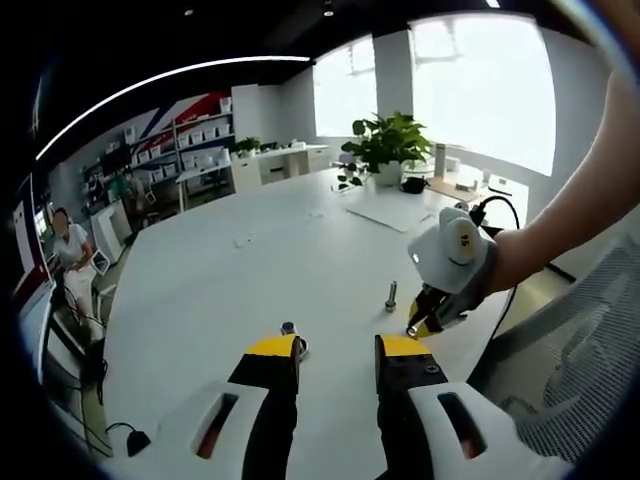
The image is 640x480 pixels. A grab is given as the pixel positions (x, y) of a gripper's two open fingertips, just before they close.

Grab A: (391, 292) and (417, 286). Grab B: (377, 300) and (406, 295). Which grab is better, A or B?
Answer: B

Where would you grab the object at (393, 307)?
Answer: [[378, 298], [405, 296]]

